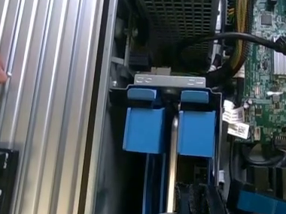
### Give the depth of the spot at (90, 41) relative to the camera.
14.7 inches.

### Quick sanity check: the disk seen at (197, 133) more than 10 inches out from the camera?
No.

### Give the depth of the spot at (61, 199) relative to the camera.
13.8 inches.

### How far would I have to move to get from the spot at (90, 41) to the disk seen at (197, 133) in a straight line?
9.6 inches.

### What is the distance between the spot at (31, 175) and the spot at (7, 44), measured point to point?
6.6 inches.

### From the camera, how far is the spot at (31, 175)?
14.2 inches.

